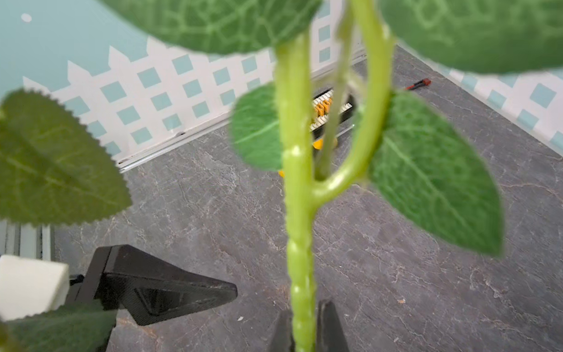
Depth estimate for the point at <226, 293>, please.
8.3 inches
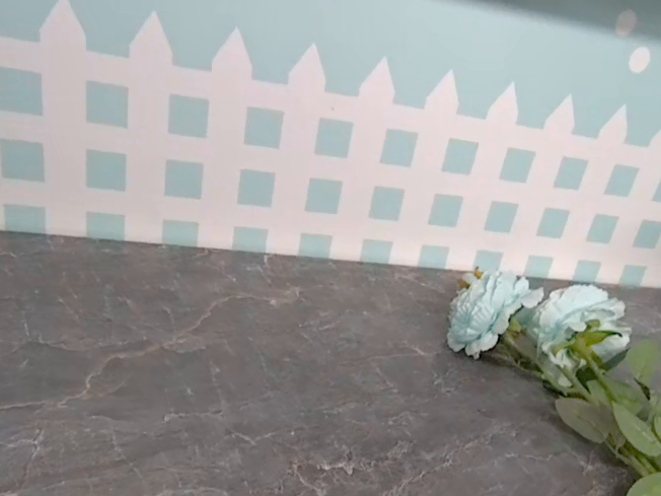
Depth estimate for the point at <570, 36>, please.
23.8 inches
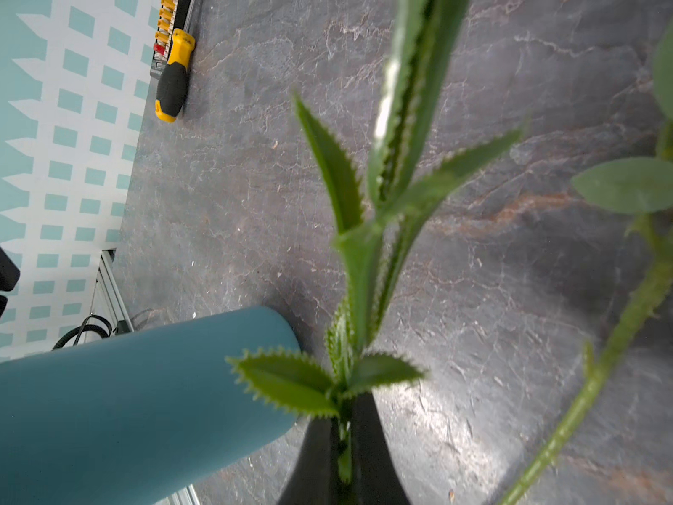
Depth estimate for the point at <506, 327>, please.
5.6 inches
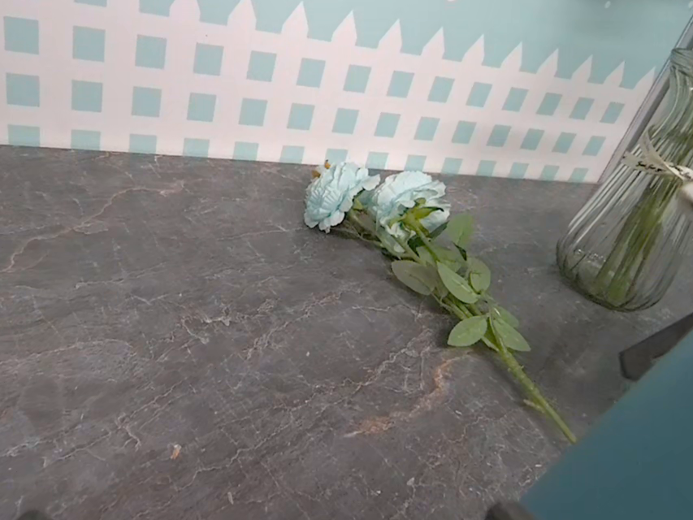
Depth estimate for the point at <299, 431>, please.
13.5 inches
